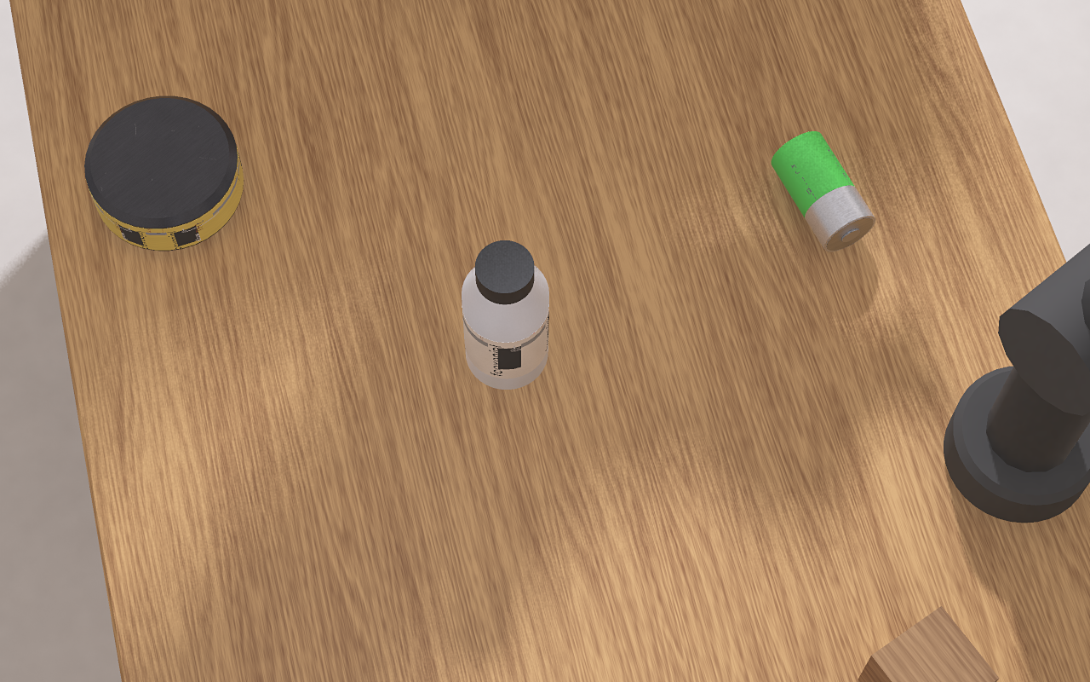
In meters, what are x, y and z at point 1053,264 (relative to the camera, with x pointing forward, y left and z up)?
(1.123, -0.286, 0.043)

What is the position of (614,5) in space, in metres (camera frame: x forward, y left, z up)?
(1.194, -0.042, 0.201)

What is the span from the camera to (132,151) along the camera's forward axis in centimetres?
110.9

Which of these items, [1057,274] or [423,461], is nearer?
[1057,274]

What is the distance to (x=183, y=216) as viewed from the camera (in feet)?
3.588

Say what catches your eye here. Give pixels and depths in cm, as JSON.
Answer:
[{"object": "battery", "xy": [823, 191], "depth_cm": 110.5}]

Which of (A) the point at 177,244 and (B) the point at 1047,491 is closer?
(B) the point at 1047,491

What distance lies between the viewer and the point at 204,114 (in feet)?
3.673

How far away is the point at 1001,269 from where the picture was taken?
1121 mm

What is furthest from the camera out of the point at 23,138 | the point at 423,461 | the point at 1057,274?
the point at 23,138

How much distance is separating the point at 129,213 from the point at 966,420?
465mm

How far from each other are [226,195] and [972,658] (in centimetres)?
47.1

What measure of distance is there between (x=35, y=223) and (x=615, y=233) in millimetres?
897

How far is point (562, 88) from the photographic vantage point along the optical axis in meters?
1.170

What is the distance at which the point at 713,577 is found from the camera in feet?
3.425

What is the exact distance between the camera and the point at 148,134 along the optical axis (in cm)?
111.4

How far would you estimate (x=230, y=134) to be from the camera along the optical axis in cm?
111.7

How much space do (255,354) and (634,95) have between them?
0.269 meters
